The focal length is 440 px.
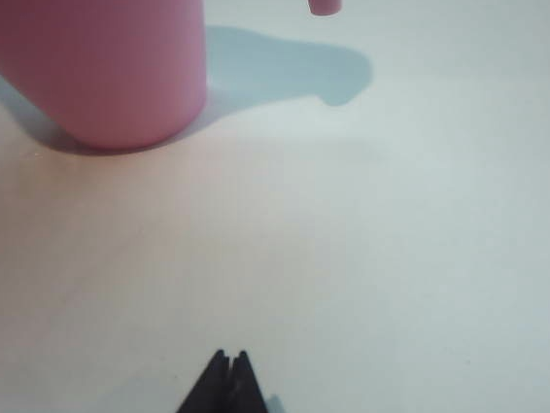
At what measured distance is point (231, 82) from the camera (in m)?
0.26

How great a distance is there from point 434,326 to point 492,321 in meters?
0.02

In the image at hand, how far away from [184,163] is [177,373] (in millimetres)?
104

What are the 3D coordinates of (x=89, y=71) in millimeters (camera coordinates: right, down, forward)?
(-77, -56, 182)

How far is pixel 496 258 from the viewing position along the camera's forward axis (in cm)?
14.7

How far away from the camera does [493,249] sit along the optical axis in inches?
5.89

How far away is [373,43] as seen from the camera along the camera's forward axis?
0.25 m

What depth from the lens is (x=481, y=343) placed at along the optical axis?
0.13 meters

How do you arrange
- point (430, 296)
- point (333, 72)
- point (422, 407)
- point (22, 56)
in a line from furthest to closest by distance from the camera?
point (333, 72) > point (22, 56) > point (430, 296) > point (422, 407)

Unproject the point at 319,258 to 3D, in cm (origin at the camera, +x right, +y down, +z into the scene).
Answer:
(1.6, 1.9, 16.2)

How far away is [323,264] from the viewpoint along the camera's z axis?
6.28 inches

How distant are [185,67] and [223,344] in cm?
13.0

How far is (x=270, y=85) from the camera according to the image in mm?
247

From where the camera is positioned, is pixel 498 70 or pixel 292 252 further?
pixel 498 70

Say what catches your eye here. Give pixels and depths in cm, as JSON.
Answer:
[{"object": "table", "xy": [395, 239], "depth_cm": 16.0}]

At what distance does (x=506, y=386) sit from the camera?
121mm

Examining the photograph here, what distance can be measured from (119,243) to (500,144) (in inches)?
6.44

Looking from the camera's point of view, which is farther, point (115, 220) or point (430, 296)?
point (115, 220)
